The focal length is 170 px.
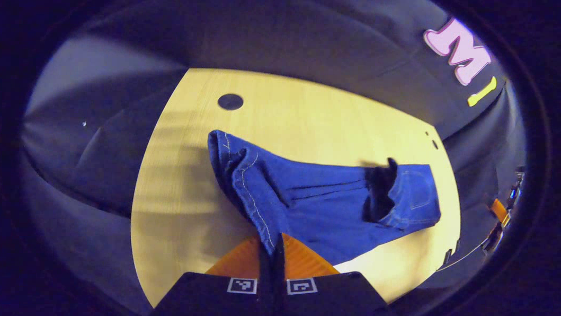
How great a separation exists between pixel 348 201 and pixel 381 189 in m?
0.08

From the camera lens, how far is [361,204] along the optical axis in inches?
9.72

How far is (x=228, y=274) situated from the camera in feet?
0.23

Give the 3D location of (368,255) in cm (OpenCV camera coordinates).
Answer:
(15.2, 18.7, 21.4)

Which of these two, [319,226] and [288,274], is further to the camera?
[319,226]

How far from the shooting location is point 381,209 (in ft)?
0.79

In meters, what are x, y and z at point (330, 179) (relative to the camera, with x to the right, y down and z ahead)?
(0.078, 0.037, 0.252)

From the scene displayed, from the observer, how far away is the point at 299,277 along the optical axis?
72mm

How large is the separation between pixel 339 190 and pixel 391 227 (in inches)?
5.56

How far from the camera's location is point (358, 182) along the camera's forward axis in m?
0.27

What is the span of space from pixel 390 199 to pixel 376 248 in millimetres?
103

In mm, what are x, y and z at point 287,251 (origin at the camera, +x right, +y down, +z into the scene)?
(6, 78, 108)

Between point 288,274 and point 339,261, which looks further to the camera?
point 339,261

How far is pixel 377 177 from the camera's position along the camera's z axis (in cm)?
27.8

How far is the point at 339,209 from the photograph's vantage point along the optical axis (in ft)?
0.76

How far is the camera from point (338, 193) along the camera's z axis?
0.24 m

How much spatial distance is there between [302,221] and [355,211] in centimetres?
9.7

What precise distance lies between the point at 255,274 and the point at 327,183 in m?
0.20

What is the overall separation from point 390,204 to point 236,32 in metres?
0.44

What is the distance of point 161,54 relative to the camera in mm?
241
